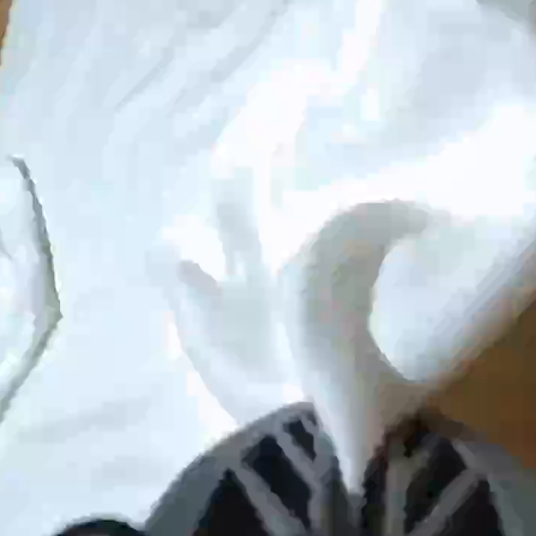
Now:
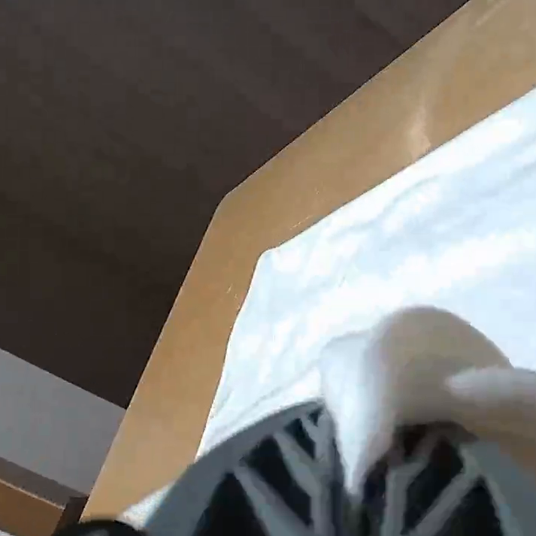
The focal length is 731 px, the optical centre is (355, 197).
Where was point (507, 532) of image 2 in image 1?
on the gripper
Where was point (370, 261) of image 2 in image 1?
[84, 17]
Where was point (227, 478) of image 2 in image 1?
on the gripper
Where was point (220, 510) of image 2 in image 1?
on the gripper
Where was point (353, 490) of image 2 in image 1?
on the gripper
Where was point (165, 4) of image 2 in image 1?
out of view
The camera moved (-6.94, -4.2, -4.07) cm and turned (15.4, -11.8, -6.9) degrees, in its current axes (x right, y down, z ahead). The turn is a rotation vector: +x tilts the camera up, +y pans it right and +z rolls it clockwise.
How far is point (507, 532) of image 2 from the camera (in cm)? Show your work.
Match in image 1: it moves with the camera, so can't triangulate
Depth by eye: about 8.0 cm
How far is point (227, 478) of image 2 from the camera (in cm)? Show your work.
Match in image 1: it moves with the camera, so can't triangulate
Depth by eye: about 9.4 cm
